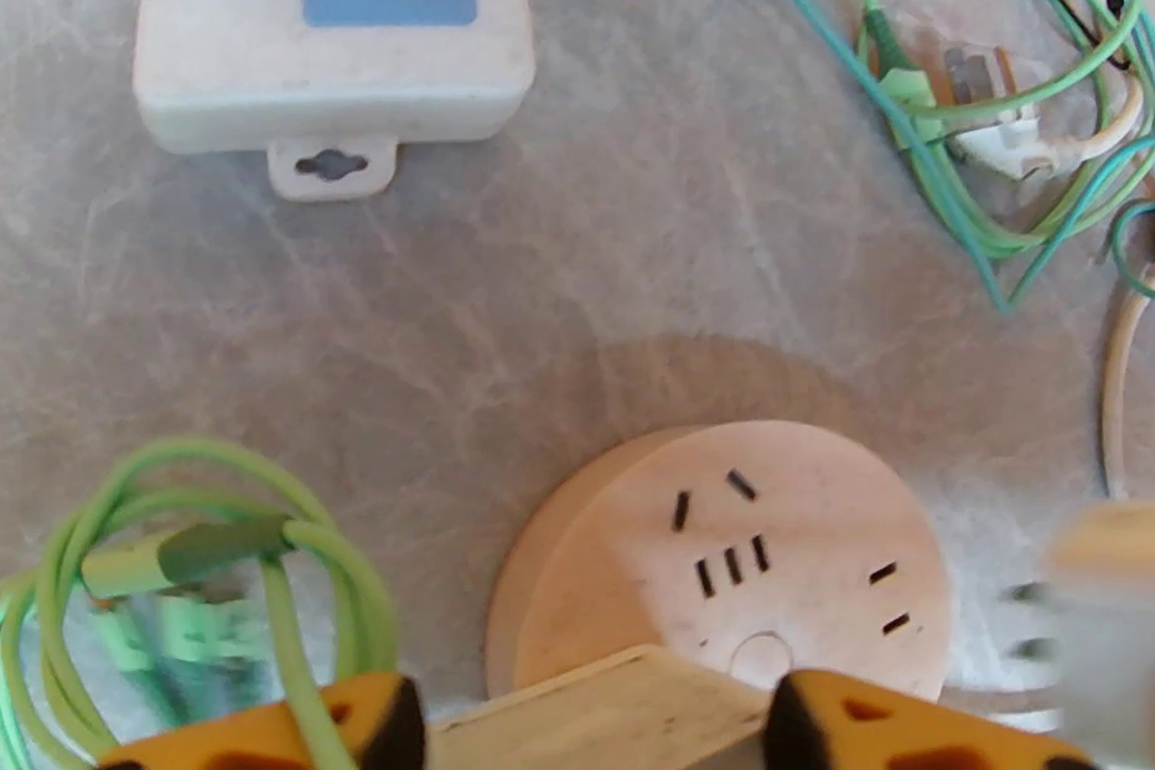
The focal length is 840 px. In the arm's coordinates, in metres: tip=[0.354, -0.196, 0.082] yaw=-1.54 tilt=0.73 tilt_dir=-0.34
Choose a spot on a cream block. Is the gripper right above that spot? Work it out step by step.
Cream block: at (595, 759)
Spot straight below the gripper: (417, 576)
Gap right in the picture ≈ 0.010 m
Gap up in the picture ≈ -0.016 m
Picture right, in the arm's axes = (cos(yaw), sin(yaw)) = (cos(-1.54), sin(-1.54)) = (0.031, -1.000)
Picture up, in the arm's axes = (-sin(yaw), cos(yaw)) = (1.000, 0.031)
Move = gap right · picture right + gap up · picture up = 0.010 · (0.031, -1.000) + (-0.016) · (1.000, 0.031) = (-0.016, -0.010) m
New position = tip + move = (0.354, -0.196) + (-0.016, -0.010) = (0.338, -0.206) m
Length of the move = √((-0.016)² + (-0.010)²) = 0.019 m
Lined up (within 0.02 m)? 0.019 < 0.02, so yes
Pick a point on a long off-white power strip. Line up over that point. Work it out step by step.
Long off-white power strip: at (332, 26)
Spot straight below the gripper: (417, 576)
Gap right in the picture ≈ -0.024 m
Gap up in the picture ≈ 0.102 m
Picture right, in the arm's axes = (cos(yaw), sin(yaw)) = (cos(-1.54), sin(-1.54)) = (0.031, -1.000)
Picture up, in the arm's axes = (-sin(yaw), cos(yaw)) = (1.000, 0.031)
Move = gap right · picture right + gap up · picture up = -0.024 · (0.031, -1.000) + 0.102 · (1.000, 0.031) = (0.101, 0.027) m
New position = tip + move = (0.354, -0.196) + (0.101, 0.027) = (0.455, -0.169) m
Length of the move = √(0.101² + 0.027²) = 0.105 m
Lined up before moving (within 0.02 m)? 0.105 ≥ 0.02, so no
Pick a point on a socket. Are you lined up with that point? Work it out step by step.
Socket: at (715, 561)
Spot straight below the gripper: (417, 576)
Gap right in the picture ≈ 0.051 m
Gap up in the picture ≈ 0.004 m
Picture right, in the arm's axes = (cos(yaw), sin(yaw)) = (cos(-1.54), sin(-1.54)) = (0.031, -1.000)
Picture up, in the arm's axes = (-sin(yaw), cos(yaw)) = (1.000, 0.031)
Move = gap right · picture right + gap up · picture up = 0.051 · (0.031, -1.000) + 0.004 · (1.000, 0.031) = (0.006, -0.051) m
New position = tip + move = (0.354, -0.196) + (0.006, -0.051) = (0.360, -0.247) m
Length of the move = √(0.006² + (-0.051)²) = 0.051 m
Lined up (within 0.02 m)? 0.051 ≥ 0.02, so no
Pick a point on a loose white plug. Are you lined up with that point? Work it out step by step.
Loose white plug: at (995, 134)
Spot straight below the gripper: (417, 576)
Gap right in the picture ≈ 0.150 m
Gap up in the picture ≈ 0.106 m
Picture right, in the arm's axes = (cos(yaw), sin(yaw)) = (cos(-1.54), sin(-1.54)) = (0.031, -1.000)
Picture up, in the arm's axes = (-sin(yaw), cos(yaw)) = (1.000, 0.031)
Move = gap right · picture right + gap up · picture up = 0.150 · (0.031, -1.000) + 0.106 · (1.000, 0.031) = (0.111, -0.147) m
New position = tip + move = (0.354, -0.196) + (0.111, -0.147) = (0.465, -0.343) m
Length of the move = √(0.111² + (-0.147)²) = 0.184 m
Lined up (within 0.02 m)? 0.184 ≥ 0.02, so no
